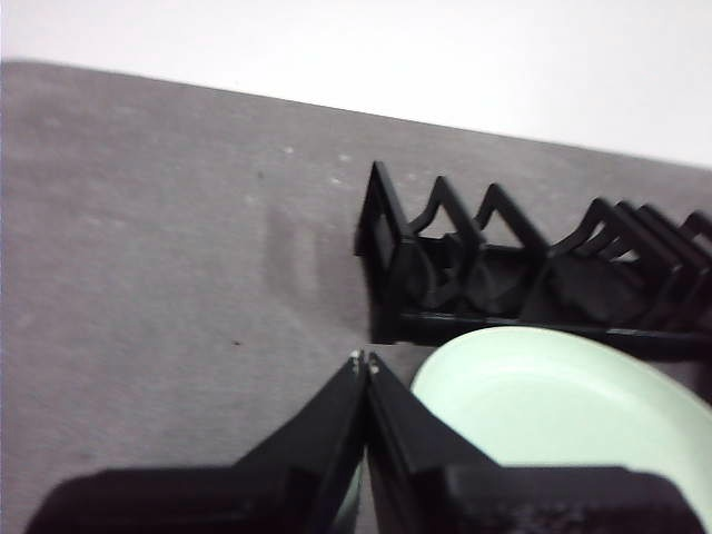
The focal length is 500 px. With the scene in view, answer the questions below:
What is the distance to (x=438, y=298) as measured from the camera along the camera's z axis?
33.4 cm

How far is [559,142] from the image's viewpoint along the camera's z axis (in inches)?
32.64

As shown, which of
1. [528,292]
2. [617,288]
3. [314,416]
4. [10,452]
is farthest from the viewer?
[617,288]

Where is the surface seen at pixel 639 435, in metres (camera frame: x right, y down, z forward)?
(0.160, 0.098, 0.297)

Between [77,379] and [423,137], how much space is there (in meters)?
0.57

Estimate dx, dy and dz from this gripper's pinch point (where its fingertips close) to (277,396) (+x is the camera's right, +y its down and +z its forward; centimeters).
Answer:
(-4.8, 4.0, 15.1)

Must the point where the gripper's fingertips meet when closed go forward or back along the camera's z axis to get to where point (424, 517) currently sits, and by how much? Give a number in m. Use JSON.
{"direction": "back", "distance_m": 0.059}

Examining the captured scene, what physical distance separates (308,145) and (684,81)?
2.026 feet

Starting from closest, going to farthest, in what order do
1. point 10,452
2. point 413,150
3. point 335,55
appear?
point 10,452 < point 413,150 < point 335,55

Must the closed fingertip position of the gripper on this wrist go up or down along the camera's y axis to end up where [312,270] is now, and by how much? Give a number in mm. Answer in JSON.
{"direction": "up", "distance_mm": 27}

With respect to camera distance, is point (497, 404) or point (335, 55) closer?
point (497, 404)

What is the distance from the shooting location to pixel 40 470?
0.705 ft

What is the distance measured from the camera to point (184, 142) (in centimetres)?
53.6

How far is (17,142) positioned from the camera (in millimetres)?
461

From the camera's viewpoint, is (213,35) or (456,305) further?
(213,35)

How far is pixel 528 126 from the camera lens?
809 mm

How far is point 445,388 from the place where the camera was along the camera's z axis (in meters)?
0.28

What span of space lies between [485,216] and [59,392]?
1.002 feet

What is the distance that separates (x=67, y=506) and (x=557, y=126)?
34.33 inches

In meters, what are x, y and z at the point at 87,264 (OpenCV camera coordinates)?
(-0.183, -0.002, 0.335)

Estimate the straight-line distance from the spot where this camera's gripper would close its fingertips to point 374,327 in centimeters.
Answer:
20.7

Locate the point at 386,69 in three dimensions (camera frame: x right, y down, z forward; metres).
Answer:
(0.032, -0.290, 0.740)

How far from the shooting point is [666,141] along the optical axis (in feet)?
2.78

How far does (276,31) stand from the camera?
0.70m

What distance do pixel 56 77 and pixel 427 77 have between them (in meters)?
0.49

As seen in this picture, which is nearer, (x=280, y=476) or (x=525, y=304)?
(x=280, y=476)

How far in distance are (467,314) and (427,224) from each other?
93 mm
